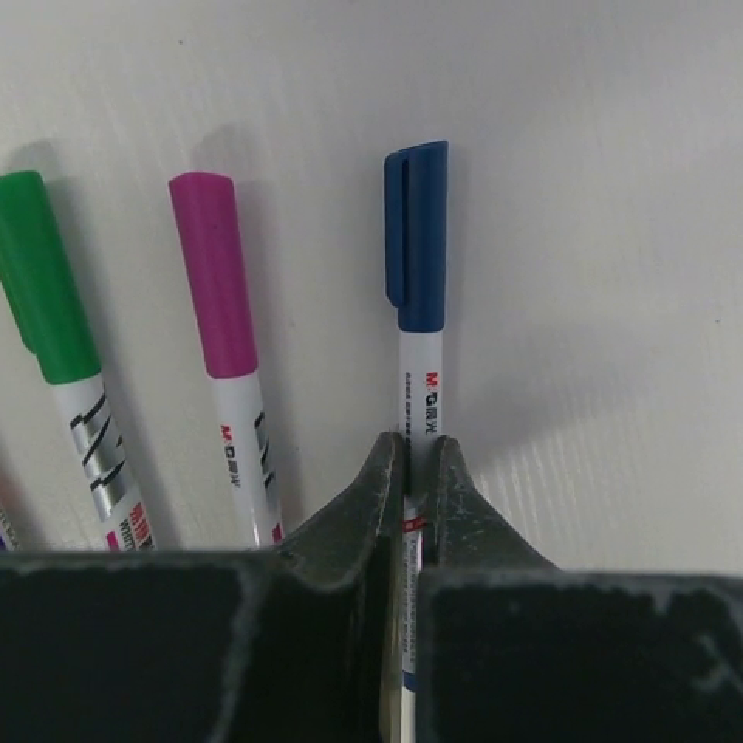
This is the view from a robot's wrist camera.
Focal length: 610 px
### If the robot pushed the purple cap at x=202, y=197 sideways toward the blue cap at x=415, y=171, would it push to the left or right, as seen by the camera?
right

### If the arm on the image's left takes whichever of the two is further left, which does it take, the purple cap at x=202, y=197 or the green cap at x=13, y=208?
the green cap

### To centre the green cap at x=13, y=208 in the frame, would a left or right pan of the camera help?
left

